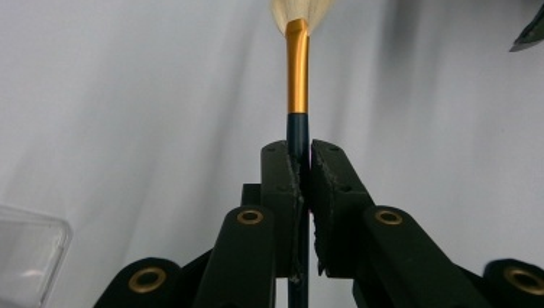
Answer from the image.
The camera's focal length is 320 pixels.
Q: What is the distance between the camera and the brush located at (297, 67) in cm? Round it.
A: 9 cm
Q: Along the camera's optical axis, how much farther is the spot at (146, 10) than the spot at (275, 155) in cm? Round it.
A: 11 cm
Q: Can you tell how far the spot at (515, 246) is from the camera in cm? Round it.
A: 18 cm
